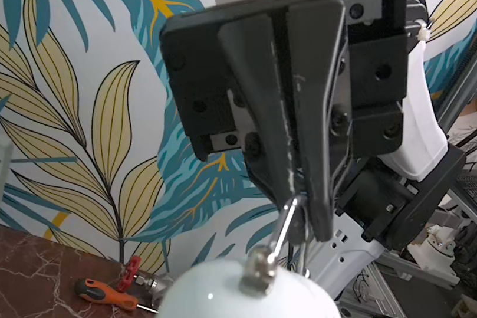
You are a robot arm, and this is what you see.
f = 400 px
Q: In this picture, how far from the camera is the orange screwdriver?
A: about 627 mm
